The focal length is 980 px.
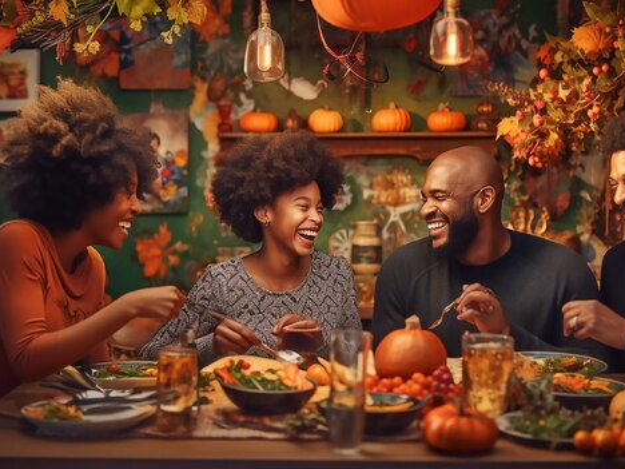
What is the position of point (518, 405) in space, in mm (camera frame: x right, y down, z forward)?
(499, 414, 2355)

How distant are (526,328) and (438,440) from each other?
1741mm

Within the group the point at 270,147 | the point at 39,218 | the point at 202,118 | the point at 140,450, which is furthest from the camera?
the point at 202,118

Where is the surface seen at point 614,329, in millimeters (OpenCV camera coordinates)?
(856, 269, 2747)

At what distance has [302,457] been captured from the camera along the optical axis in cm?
202

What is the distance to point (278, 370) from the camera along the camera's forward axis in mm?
2510

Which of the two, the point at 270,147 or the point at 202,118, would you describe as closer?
the point at 270,147

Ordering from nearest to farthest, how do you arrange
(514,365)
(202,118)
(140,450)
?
(140,450) → (514,365) → (202,118)

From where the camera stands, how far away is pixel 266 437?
2.15 meters

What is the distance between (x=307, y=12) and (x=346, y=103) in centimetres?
64

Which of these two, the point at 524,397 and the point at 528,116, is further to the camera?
the point at 528,116

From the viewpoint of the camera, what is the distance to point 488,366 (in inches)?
90.1

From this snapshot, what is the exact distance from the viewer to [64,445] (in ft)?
6.96

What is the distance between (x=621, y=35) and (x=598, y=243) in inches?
76.8

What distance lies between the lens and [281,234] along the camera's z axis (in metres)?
3.67

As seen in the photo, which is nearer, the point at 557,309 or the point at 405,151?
the point at 557,309

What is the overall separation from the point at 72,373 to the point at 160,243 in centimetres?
396

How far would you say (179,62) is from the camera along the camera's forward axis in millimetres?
6471

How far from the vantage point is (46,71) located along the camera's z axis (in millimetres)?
6578

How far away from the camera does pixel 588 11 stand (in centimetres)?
473

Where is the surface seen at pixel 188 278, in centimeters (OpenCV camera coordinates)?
(-82, 29, 653)

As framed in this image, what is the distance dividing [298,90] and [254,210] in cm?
273

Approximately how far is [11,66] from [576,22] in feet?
12.1
